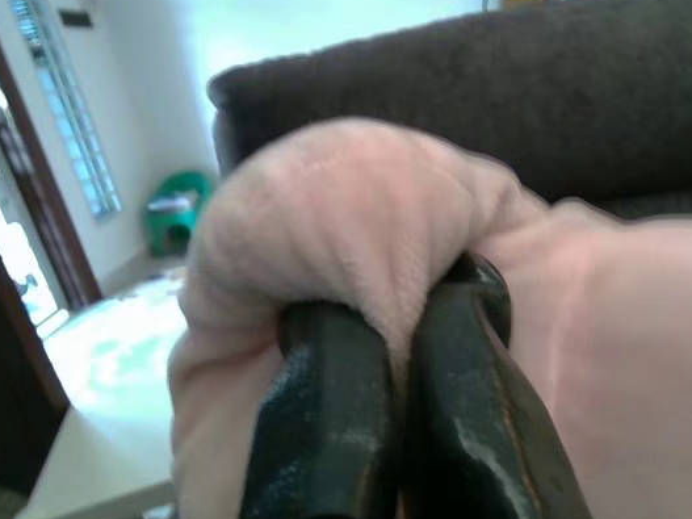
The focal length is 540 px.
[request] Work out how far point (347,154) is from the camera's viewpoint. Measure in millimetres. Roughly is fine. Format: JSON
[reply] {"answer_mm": 82}
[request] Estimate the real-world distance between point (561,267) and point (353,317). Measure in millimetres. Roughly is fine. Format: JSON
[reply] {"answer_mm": 59}
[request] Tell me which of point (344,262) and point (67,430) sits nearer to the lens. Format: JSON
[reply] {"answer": "point (344,262)"}
